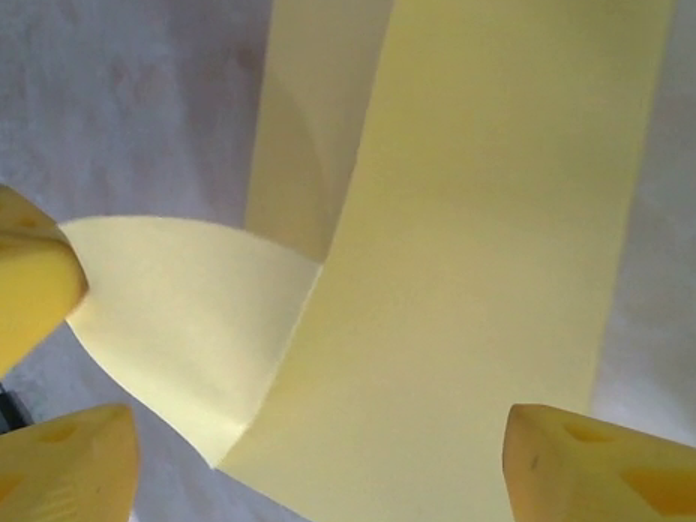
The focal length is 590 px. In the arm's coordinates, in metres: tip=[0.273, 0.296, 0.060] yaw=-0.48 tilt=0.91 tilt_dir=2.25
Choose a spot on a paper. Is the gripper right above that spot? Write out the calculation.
Paper: at (456, 302)
Spot straight below the gripper: (497, 359)
Error right in the picture: about -0.010 m
Error up in the picture: about 0.011 m
Picture right, in the arm's axes = (cos(yaw), sin(yaw)) = (cos(-0.48), sin(-0.48)) = (0.887, -0.462)
Picture up, in the arm's axes = (-sin(yaw), cos(yaw)) = (0.462, 0.887)
Move = error right * picture right + error up * picture up = -0.010 * (0.887, -0.462) + 0.011 * (0.462, 0.887) = (-0.004, 0.014) m
Target = tip + move = (0.273, 0.296) + (-0.004, 0.014) = (0.269, 0.310) m
Length of the move = sqrt((-0.004)^2 + 0.014^2) = 0.015 m
Lined up (within 0.02 m)? 0.015 < 0.02, so yes
